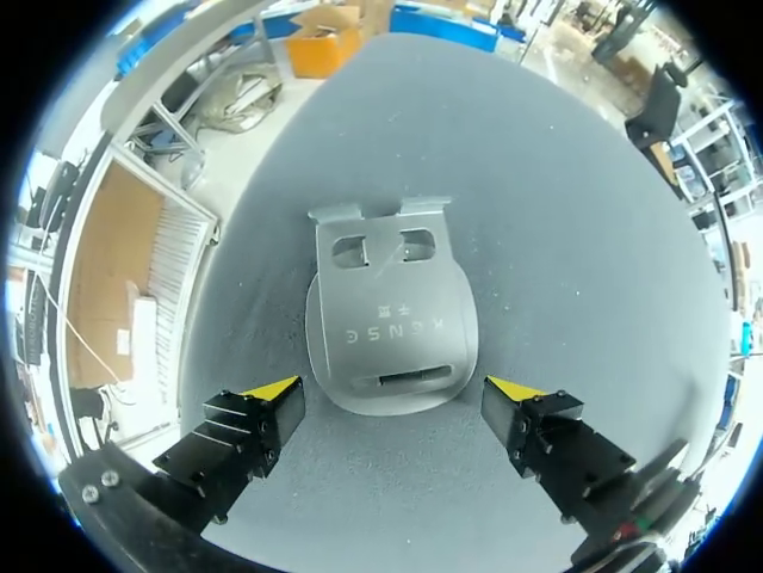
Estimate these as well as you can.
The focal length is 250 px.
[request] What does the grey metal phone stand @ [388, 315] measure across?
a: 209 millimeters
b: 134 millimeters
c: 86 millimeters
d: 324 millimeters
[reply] c
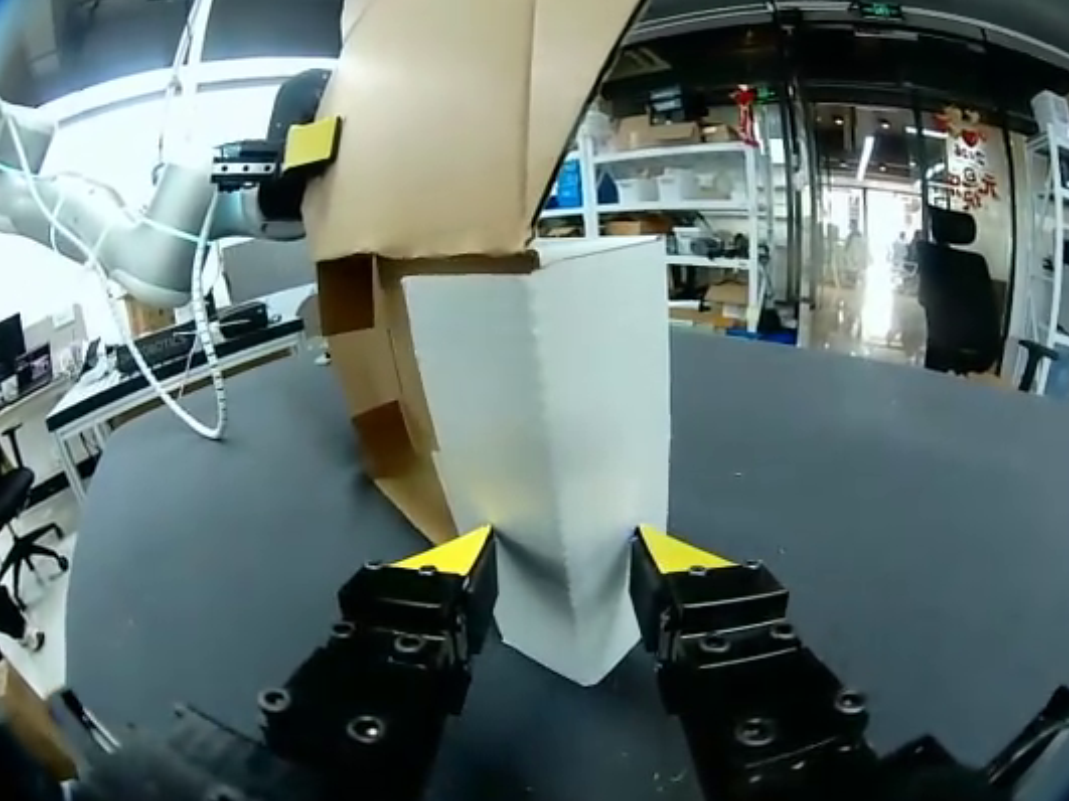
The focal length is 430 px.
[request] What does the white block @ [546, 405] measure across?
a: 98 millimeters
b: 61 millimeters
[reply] b
